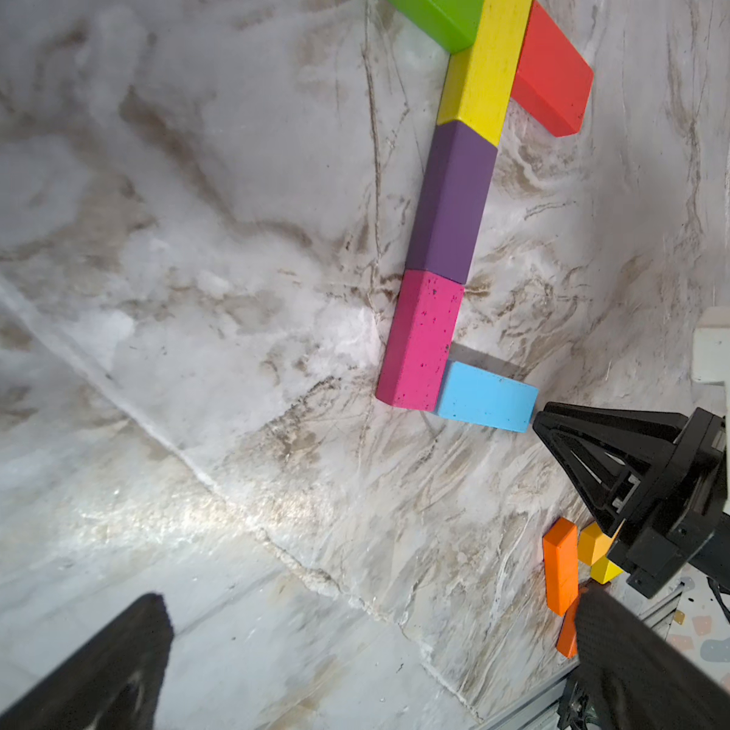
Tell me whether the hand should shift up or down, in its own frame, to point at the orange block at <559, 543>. Shift down.
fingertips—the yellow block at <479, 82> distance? 19.5 centimeters in a straight line.
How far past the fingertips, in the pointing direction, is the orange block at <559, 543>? The orange block at <559, 543>: 17.9 centimeters.
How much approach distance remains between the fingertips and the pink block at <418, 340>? Close to 11.5 centimeters.
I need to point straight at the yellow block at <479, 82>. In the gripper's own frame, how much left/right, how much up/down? It's 4.7 centimeters right and 11.5 centimeters up.
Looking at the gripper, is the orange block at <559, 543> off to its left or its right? Right for the orange block at <559, 543>.
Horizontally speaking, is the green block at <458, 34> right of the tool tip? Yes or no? yes
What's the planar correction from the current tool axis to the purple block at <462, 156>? You'd move 4.0 centimeters right and 8.8 centimeters up.
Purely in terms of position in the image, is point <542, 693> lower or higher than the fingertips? In the image, point <542, 693> appears lower than the fingertips.
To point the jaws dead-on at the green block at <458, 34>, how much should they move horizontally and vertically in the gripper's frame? Move the gripper 3.6 centimeters right and 13.0 centimeters up.
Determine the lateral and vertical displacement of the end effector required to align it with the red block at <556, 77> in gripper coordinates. To line the gripper up with the red block at <556, 77> in its own frame, it should move 9.2 centimeters right and 12.1 centimeters up.
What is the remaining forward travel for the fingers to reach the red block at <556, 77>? 18.4 centimeters along the approach axis.
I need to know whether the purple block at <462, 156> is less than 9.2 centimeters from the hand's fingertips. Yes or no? no
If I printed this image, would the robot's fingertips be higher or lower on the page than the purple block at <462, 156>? The robot's fingertips are lower in the image.
